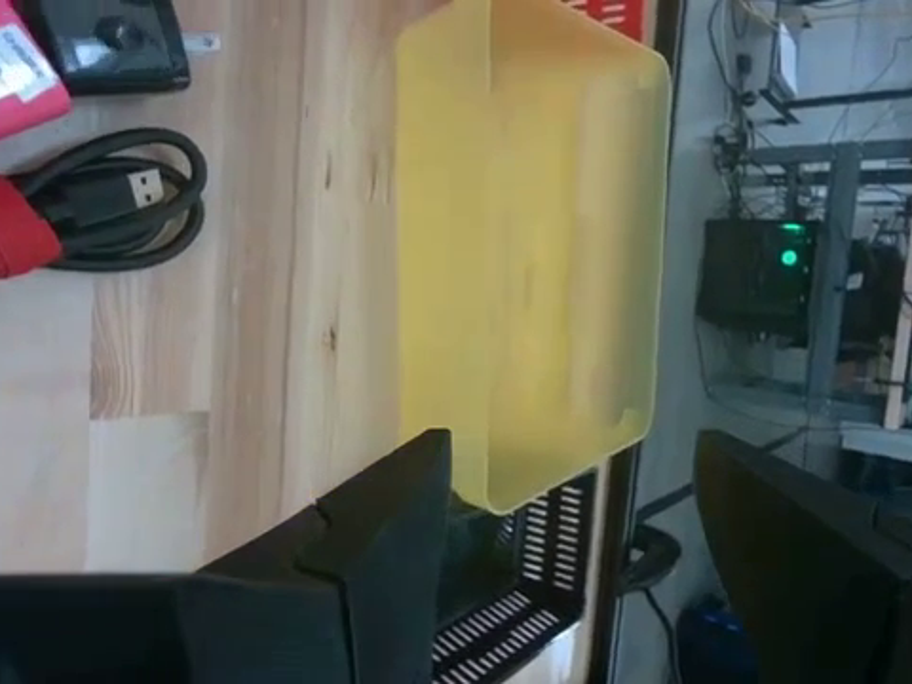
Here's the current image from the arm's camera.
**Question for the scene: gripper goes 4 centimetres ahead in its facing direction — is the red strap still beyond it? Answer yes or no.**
Yes.

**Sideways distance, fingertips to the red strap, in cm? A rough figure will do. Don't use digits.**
Left: fifteen centimetres.

